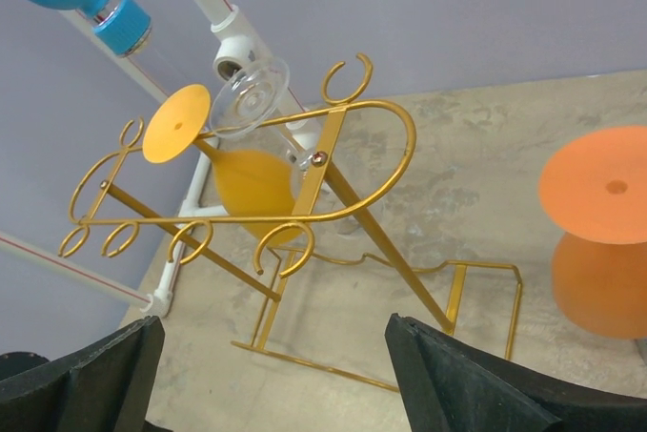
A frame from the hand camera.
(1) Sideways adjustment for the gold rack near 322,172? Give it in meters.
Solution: Something like 0.024 m right.
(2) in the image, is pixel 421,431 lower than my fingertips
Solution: Yes.
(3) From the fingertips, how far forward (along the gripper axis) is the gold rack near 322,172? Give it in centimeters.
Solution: 9.5 cm or so.
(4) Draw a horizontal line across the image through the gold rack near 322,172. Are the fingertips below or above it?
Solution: In the image, the fingertips are below the gold rack near 322,172.
